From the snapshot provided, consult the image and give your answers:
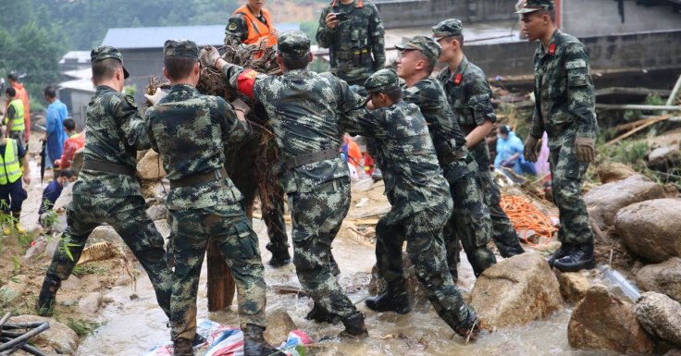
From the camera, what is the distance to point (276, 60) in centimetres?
620

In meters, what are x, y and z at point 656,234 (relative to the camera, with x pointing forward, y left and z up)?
(6.39, -2.61, -0.47)

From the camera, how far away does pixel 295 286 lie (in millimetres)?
7113

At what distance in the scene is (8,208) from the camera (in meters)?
10.5

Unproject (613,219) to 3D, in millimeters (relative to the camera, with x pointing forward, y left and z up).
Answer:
(7676, -2717, -414)

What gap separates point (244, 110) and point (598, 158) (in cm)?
818

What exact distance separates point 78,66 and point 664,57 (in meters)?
24.4

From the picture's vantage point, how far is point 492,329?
5.77 metres

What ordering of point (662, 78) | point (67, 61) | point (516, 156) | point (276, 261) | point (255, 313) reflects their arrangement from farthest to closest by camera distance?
1. point (67, 61)
2. point (662, 78)
3. point (516, 156)
4. point (276, 261)
5. point (255, 313)

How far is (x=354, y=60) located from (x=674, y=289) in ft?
13.6

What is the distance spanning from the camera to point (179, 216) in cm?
515

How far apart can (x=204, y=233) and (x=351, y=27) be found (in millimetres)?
4007

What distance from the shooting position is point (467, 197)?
20.5 ft

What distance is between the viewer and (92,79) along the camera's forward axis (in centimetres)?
584

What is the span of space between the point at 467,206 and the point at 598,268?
1476 mm

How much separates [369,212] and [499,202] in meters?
2.79

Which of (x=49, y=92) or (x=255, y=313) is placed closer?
(x=255, y=313)

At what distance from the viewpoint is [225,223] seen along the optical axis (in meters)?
5.14

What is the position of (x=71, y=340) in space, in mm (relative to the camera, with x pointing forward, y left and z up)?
(5754, 2002, -1213)

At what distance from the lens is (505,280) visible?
19.8ft

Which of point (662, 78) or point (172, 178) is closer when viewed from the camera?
point (172, 178)

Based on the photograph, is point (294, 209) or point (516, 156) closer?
point (294, 209)

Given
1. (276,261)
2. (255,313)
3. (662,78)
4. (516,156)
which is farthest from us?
(662,78)
